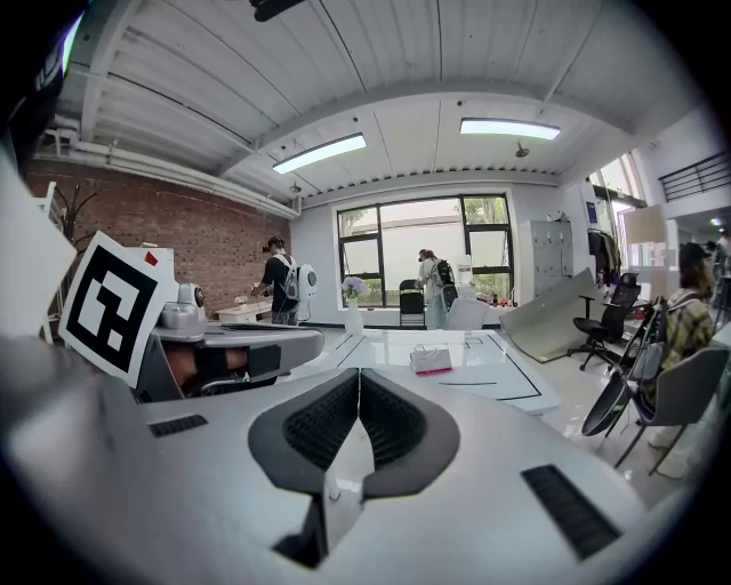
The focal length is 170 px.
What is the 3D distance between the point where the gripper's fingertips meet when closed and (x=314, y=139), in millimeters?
2598

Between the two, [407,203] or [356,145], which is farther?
[407,203]

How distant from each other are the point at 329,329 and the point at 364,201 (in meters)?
2.761

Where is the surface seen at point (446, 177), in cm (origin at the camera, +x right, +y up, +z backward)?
(149.5, 193.5, -259.6)

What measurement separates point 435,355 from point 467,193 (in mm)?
3580

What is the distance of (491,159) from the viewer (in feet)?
6.639

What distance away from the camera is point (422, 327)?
3001mm

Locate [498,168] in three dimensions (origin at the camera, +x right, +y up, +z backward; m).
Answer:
(2.428, 2.096, -2.227)

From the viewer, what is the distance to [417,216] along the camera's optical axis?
3.232 meters

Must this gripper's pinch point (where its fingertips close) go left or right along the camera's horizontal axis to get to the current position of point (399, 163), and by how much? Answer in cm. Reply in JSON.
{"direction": "right", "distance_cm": 60.9}

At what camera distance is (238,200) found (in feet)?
7.718

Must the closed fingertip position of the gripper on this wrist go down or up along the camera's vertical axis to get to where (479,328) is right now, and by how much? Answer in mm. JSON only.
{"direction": "down", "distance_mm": 249}

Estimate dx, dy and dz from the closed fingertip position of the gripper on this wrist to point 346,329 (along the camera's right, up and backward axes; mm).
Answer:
(-77, -184, -816)

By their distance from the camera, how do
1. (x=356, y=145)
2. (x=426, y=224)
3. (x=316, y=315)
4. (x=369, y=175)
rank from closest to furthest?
1. (x=356, y=145)
2. (x=369, y=175)
3. (x=426, y=224)
4. (x=316, y=315)

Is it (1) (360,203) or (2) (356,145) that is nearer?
(2) (356,145)

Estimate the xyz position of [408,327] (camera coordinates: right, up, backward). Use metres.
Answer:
(0.856, -0.760, -3.083)

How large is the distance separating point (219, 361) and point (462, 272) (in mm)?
2961

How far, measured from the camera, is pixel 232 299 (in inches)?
93.64

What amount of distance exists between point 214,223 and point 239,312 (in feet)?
4.691

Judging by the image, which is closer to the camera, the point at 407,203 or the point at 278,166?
the point at 278,166

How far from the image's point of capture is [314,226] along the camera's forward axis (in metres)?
3.591

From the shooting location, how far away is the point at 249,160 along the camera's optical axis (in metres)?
1.668

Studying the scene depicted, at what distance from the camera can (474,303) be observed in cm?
122.2

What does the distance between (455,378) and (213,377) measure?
1.865 feet

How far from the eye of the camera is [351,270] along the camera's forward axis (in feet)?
12.237

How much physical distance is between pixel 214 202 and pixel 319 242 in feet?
6.928

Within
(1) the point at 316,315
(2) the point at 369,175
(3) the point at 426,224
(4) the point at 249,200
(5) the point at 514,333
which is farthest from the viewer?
(1) the point at 316,315
